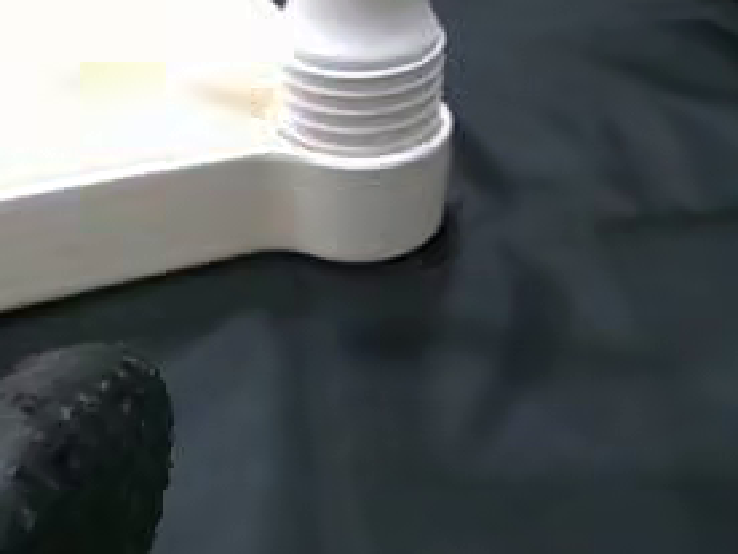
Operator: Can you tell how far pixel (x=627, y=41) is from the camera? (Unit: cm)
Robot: 48.3 cm
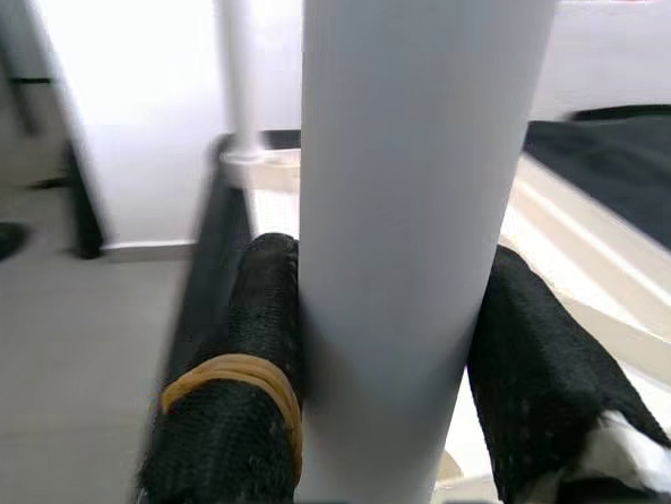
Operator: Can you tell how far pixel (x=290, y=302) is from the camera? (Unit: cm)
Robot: 7.4 cm
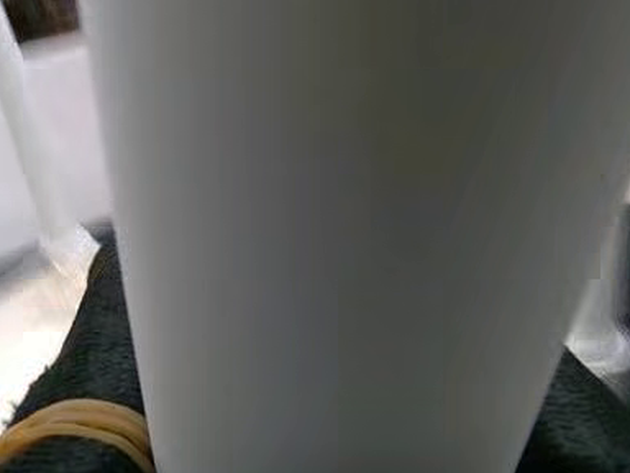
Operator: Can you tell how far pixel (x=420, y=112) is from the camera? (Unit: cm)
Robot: 4.5 cm
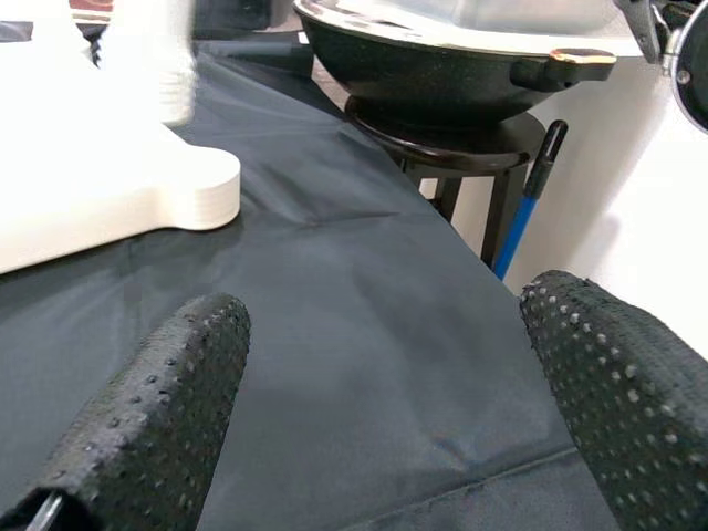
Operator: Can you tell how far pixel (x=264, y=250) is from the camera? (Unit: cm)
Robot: 31.1 cm
